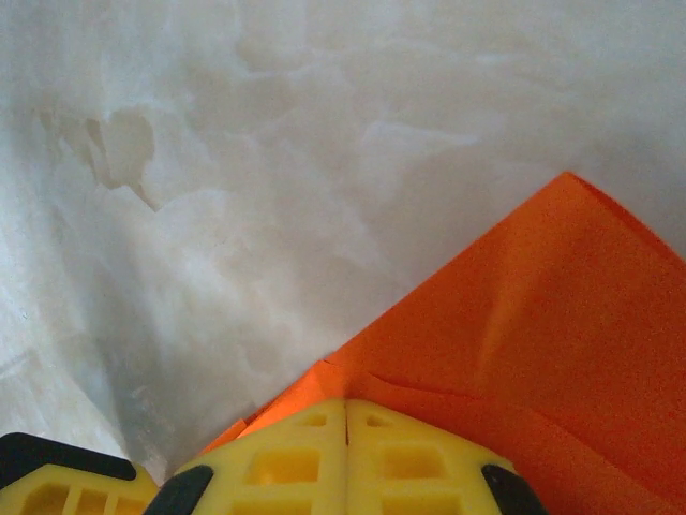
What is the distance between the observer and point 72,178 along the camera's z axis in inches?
6.00

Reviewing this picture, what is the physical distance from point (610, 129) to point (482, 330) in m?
0.036

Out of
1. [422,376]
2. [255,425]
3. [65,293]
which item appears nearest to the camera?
[422,376]

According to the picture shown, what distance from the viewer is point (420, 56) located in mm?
72

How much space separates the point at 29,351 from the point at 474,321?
0.229 meters

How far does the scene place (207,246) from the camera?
0.373 ft

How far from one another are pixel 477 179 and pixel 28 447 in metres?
0.137

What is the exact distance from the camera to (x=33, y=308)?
7.73 inches

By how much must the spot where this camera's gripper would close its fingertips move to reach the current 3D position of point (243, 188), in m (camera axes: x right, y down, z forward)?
(-0.025, -0.053, 0.009)

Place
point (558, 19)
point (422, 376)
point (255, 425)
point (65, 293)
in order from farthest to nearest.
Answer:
point (65, 293) > point (255, 425) > point (422, 376) > point (558, 19)

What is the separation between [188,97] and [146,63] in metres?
0.021

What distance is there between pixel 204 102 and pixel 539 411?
10.0cm

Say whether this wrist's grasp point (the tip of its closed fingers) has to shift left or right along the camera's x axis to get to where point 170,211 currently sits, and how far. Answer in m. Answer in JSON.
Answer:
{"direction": "left", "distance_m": 0.050}

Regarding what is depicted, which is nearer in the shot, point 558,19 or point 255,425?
point 558,19

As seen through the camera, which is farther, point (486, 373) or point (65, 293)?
point (65, 293)

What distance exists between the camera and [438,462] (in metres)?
0.068

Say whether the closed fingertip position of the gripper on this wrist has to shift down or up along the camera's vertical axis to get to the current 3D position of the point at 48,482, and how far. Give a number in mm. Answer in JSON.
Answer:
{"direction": "down", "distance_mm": 26}

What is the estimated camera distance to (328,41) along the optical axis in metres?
0.082

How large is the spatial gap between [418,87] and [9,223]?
0.212 meters

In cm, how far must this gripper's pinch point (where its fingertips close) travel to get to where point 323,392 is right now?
0.8

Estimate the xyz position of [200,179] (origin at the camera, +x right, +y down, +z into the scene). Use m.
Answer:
(-0.037, -0.022, 0.111)

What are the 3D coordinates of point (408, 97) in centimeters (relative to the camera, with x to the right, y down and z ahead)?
(1.2, -2.9, 7.4)

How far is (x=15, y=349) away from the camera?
22.2 centimetres

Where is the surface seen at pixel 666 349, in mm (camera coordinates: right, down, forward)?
(45, 12, 58)

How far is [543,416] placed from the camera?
0.069 meters

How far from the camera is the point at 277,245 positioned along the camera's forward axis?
0.099 meters
